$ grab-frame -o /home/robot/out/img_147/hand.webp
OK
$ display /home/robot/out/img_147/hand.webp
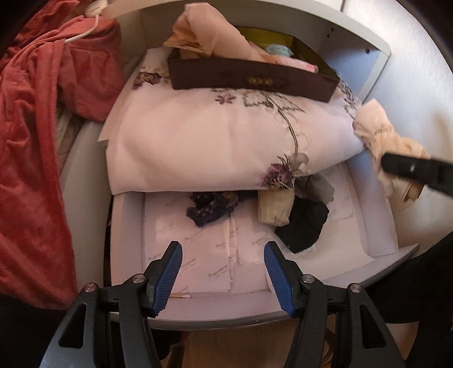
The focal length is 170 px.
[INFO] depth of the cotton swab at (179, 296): 0.22 m
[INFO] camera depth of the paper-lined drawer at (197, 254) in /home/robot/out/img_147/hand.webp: 0.25 m
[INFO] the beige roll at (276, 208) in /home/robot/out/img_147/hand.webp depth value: 0.23 m
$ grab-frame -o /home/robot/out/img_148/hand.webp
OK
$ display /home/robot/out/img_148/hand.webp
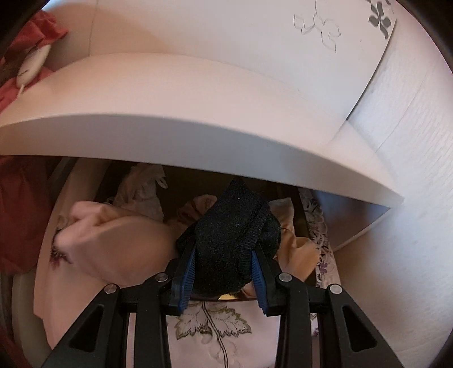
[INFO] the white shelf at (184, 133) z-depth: 0.07 m
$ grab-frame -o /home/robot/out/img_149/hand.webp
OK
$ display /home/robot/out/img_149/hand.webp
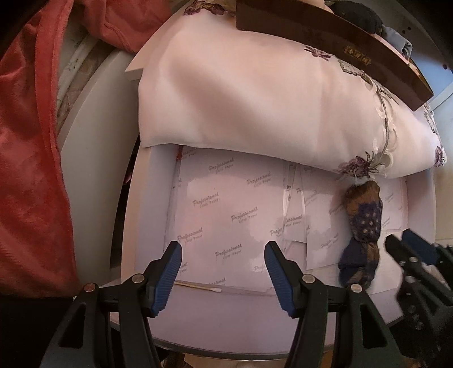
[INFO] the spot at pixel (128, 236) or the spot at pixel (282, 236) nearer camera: The spot at pixel (128, 236)
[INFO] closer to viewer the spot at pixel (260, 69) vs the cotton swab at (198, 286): The spot at pixel (260, 69)
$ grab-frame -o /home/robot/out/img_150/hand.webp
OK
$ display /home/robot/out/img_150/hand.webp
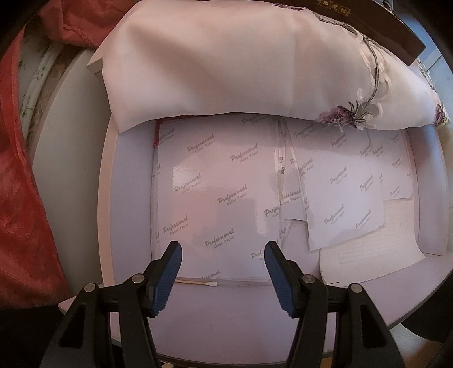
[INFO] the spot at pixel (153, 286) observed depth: 0.07 m
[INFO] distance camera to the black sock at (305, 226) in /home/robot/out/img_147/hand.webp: 0.24 m
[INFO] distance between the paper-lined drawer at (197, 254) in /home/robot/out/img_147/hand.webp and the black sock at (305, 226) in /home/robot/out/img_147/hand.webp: 0.16 m
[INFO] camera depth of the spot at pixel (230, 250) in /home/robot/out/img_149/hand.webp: 0.19 m
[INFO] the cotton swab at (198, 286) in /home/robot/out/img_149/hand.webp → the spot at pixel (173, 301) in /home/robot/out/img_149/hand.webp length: 0.04 m
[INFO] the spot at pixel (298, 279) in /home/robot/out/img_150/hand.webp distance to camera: 0.07 m
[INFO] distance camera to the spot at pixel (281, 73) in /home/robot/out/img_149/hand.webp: 0.10 m
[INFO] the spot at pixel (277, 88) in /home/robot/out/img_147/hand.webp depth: 0.22 m
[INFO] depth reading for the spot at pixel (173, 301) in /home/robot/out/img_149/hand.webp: 0.18 m
